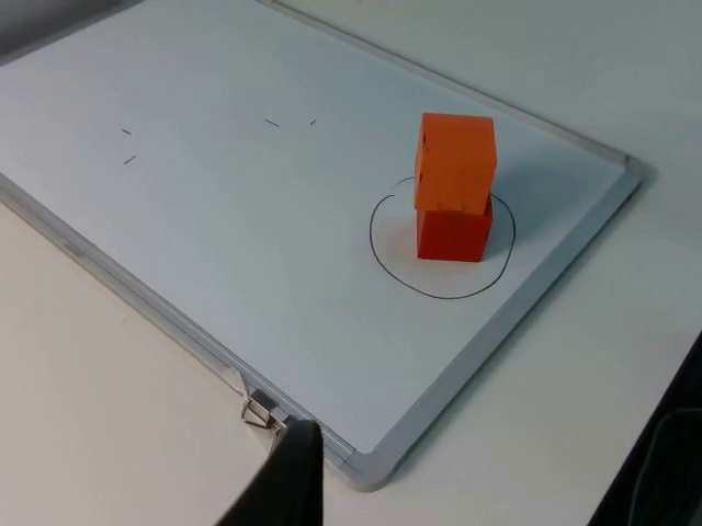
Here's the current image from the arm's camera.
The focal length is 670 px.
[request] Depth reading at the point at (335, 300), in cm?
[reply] around 49.6cm
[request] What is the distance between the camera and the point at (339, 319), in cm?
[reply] around 48.5cm
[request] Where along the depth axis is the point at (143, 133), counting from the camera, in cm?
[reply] around 62.8cm
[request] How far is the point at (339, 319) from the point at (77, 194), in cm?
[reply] around 26.1cm
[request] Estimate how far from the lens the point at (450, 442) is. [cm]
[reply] around 42.8cm
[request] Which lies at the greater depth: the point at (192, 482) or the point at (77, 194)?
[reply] the point at (77, 194)
